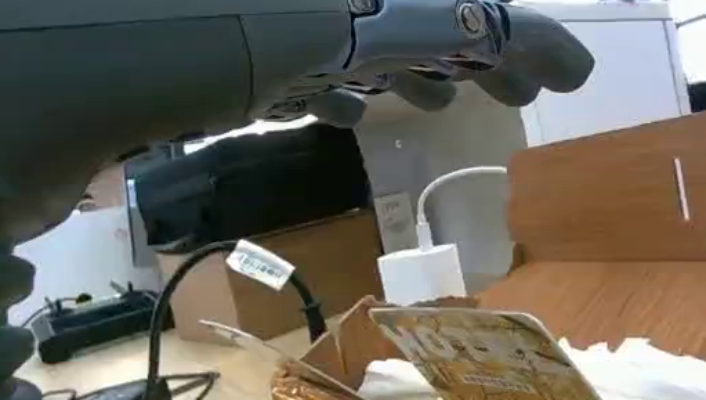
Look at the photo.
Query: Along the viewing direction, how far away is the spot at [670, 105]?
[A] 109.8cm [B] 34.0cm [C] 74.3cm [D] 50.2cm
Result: D
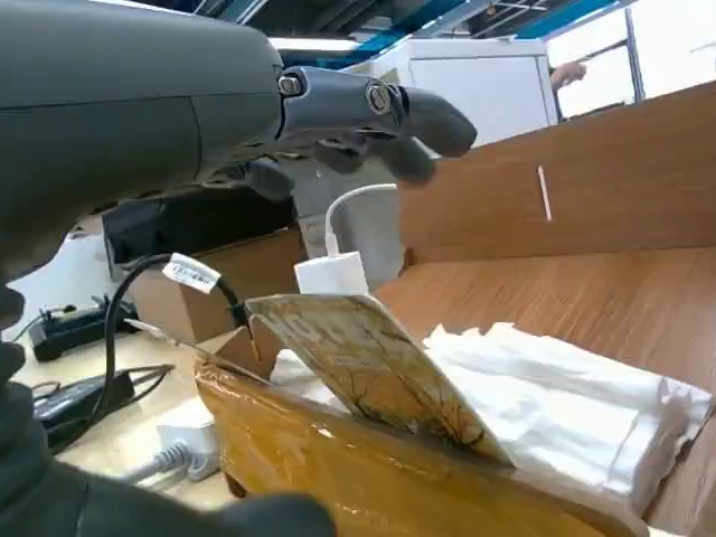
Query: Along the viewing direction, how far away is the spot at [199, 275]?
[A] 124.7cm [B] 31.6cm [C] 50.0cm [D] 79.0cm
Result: B
